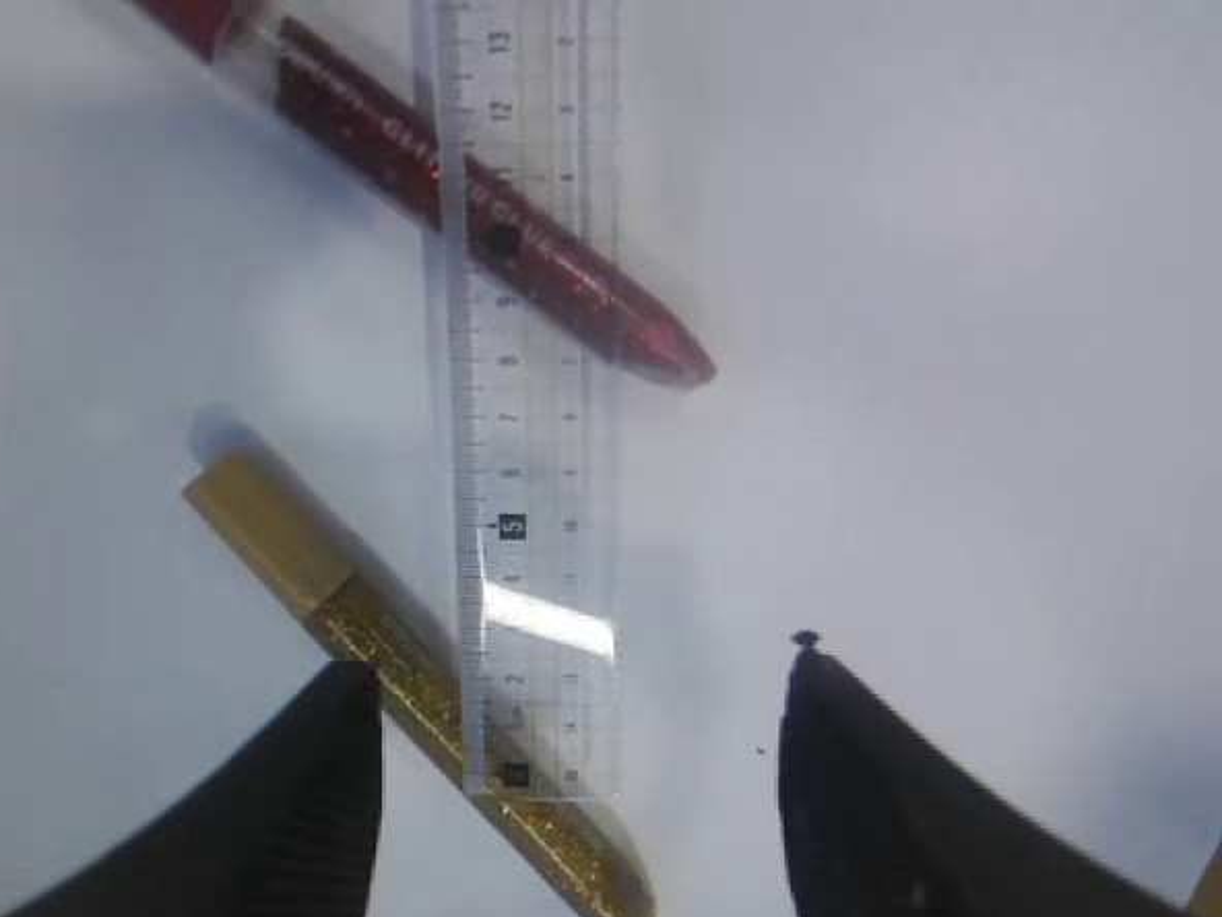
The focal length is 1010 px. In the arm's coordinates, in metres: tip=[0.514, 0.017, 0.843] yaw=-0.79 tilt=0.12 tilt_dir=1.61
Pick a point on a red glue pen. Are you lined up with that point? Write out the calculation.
Red glue pen: at (374, 131)
Where the gripper would land: (611, 517)
Gap right in the picture ≈ -0.041 m
Gap up in the picture ≈ 0.068 m
Picture right, in the arm's axes = (cos(yaw), sin(yaw)) = (cos(-0.79), sin(-0.79)) = (0.704, -0.710)
Picture up, in the arm's axes = (-sin(yaw), cos(yaw)) = (0.710, 0.704)
Move = gap right × picture right + gap up × picture up = -0.041 × (0.704, -0.710) + 0.068 × (0.710, 0.704) = (0.019, 0.077) m
Goal = tip + move = (0.514, 0.017) + (0.019, 0.077) = (0.533, 0.094) m
Length of the move = √(0.019² + 0.077²) = 0.079 m
Lined up (within 0.02 m)? 0.079 ≥ 0.02, so no
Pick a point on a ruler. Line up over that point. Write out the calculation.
Ruler: at (531, 393)
Where the gripper would land: (611, 517)
Gap right in the picture ≈ -0.016 m
Gap up in the picture ≈ 0.024 m
Picture right, in the arm's axes = (cos(yaw), sin(yaw)) = (cos(-0.79), sin(-0.79)) = (0.704, -0.710)
Picture up, in the arm's axes = (-sin(yaw), cos(yaw)) = (0.710, 0.704)
Move = gap right × picture right + gap up × picture up = -0.016 × (0.704, -0.710) + 0.024 × (0.710, 0.704) = (0.006, 0.028) m
Goal = tip + move = (0.514, 0.017) + (0.006, 0.028) = (0.520, 0.045) m
Length of the move = √(0.006² + 0.028²) = 0.029 m
Lined up before the move (within 0.02 m)? 0.029 ≥ 0.02, so no
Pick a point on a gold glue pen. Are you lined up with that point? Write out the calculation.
Gold glue pen: at (417, 682)
Where the gripper would land: (611, 517)
Gap right in the picture ≈ -0.037 m
Gap up in the picture ≈ -0.031 m
Picture right, in the arm's axes = (cos(yaw), sin(yaw)) = (cos(-0.79), sin(-0.79)) = (0.704, -0.710)
Picture up, in the arm's axes = (-sin(yaw), cos(yaw)) = (0.710, 0.704)
Move = gap right × picture right + gap up × picture up = -0.037 × (0.704, -0.710) + (-0.031) × (0.710, 0.704) = (-0.048, 0.004) m
Goal = tip + move = (0.514, 0.017) + (-0.048, 0.004) = (0.466, 0.021) m
Length of the move = √((-0.048)² + 0.004²) = 0.048 m
Lined up (within 0.02 m)? 0.048 ≥ 0.02, so no
